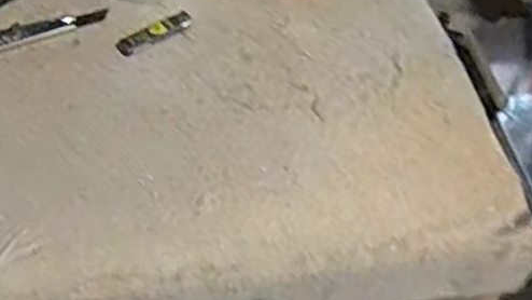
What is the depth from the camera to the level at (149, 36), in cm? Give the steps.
Opposite edges: (117, 50), (191, 17)
True size across the line of sight ≈ 8.7 cm
Size in the image = sqrt((191 - 117)^2 + (50 - 17)^2) = 81 px
Focal length ≈ 780 px
Distance from the camera = focal length * true size / size in the image = 780 * 8.7 / 81 = 83.8 cm
